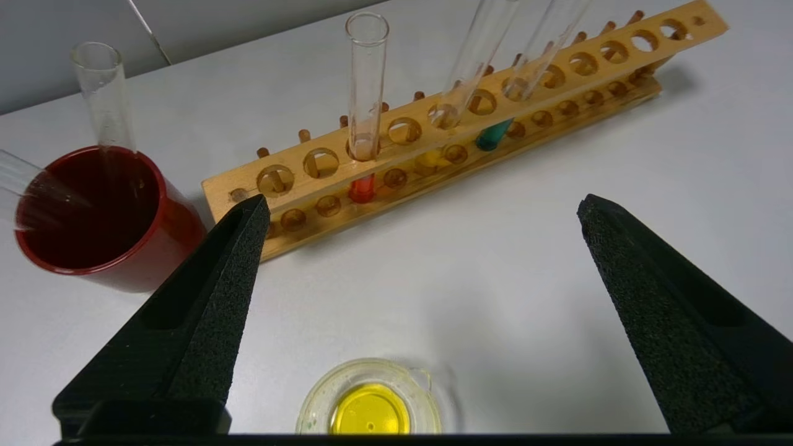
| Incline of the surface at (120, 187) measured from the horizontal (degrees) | 77° |
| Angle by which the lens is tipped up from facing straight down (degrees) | 21° |
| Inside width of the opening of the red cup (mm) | 74 mm |
